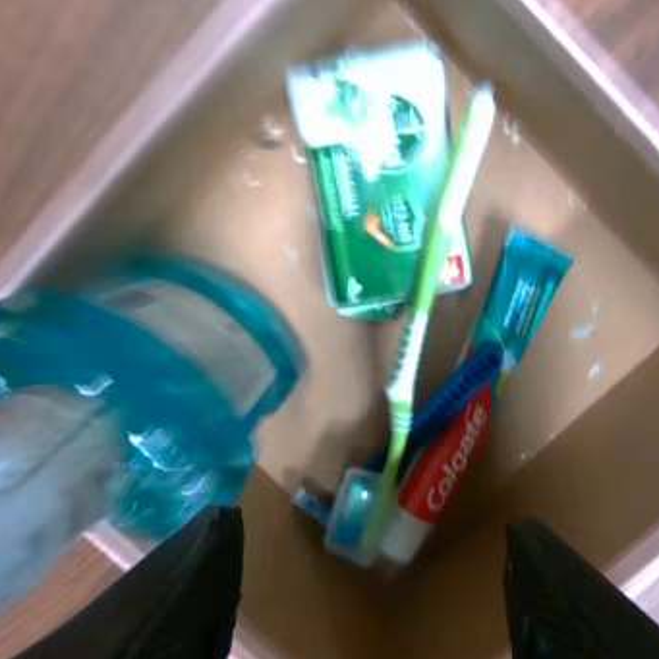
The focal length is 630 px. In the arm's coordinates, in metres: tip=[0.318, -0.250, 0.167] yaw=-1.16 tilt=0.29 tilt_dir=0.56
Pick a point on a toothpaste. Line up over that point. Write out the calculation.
Toothpaste: at (532, 267)
Going straight down, the gripper lands at: (385, 325)
Offset right in the picture ≈ 0.059 m
Offset up in the picture ≈ 0.027 m
Picture right, in the arm's axes = (cos(yaw), sin(yaw)) = (cos(-1.16), sin(-1.16)) = (0.399, -0.917)
Picture up, in the arm's axes = (-sin(yaw), cos(yaw)) = (0.917, 0.399)
Move = offset right × picture right + offset up × picture up = 0.059 × (0.399, -0.917) + 0.027 × (0.917, 0.399) = (0.048, -0.043) m
Goal = tip + move = (0.318, -0.250) + (0.048, -0.043) = (0.366, -0.293) m
Distance to move = √(0.048² + (-0.043)²) = 0.064 m
Lined up before moving (within 0.02 m)? 0.064 ≥ 0.02, so no
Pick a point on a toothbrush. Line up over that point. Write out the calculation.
Toothbrush: at (480, 113)
Going straight down, the gripper lands at: (385, 325)
Offset right in the picture ≈ 0.036 m
Offset up in the picture ≈ 0.087 m
Picture right, in the arm's axes = (cos(yaw), sin(yaw)) = (cos(-1.16), sin(-1.16)) = (0.399, -0.917)
Picture up, in the arm's axes = (-sin(yaw), cos(yaw)) = (0.917, 0.399)
Move = offset right × picture right + offset up × picture up = 0.036 × (0.399, -0.917) + 0.087 × (0.917, 0.399) = (0.094, 0.002) m
Goal = tip + move = (0.318, -0.250) + (0.094, 0.002) = (0.412, -0.248) m
Distance to move = √(0.094² + 0.002²) = 0.094 m
Lined up before moving (within 0.02 m)? 0.094 ≥ 0.02, so no
